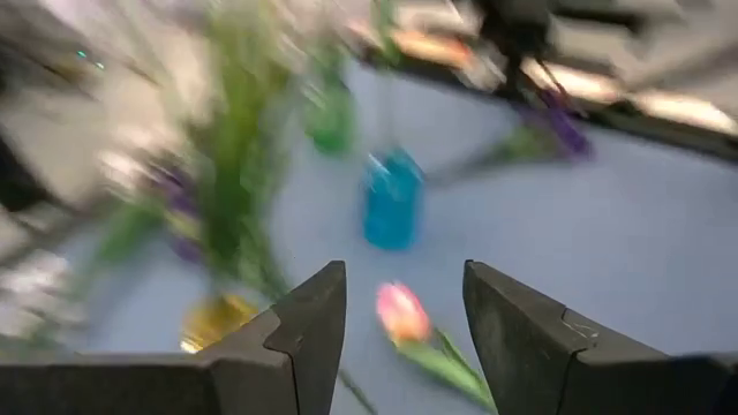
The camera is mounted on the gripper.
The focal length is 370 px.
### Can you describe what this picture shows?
Two dark gripper jaws are positioned on either side of a pink tulip lying on a blue-grey surface, with a bright blue container, a green container, a yellow object and other blurry flowers around it.

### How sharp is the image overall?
Much of the scene is blurry, while the dark gripper jaws in the foreground are fairly sharp.

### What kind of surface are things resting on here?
A flat blue-grey surface

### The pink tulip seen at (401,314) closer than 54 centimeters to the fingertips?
Yep

